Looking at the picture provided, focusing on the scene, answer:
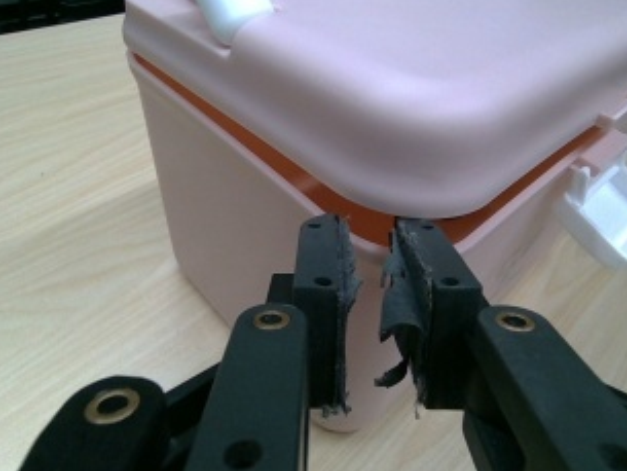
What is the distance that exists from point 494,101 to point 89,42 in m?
0.490

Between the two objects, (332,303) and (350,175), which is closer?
(332,303)

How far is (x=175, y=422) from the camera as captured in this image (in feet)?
0.214

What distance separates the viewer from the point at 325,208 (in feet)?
0.363

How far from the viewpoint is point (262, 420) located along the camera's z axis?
0.052m

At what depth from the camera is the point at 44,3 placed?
112.2 centimetres

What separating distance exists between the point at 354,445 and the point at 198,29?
0.583 ft

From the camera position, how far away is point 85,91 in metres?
0.393

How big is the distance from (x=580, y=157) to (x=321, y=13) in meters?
0.102

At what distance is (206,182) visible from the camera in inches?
6.79

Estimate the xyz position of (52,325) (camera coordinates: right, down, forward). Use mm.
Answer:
(-132, 46, 230)

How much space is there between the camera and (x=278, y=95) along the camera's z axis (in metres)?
0.110

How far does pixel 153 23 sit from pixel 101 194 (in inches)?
7.16

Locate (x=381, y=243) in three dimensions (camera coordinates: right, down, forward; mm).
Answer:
(15, 2, 100)

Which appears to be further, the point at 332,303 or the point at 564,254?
the point at 564,254

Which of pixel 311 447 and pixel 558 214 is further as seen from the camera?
pixel 311 447

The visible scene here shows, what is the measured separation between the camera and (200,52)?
0.433ft

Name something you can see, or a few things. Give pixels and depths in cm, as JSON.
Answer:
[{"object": "box", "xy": [408, 97], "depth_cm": 9.0}, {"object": "latch", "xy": [619, 214], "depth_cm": 16.1}]
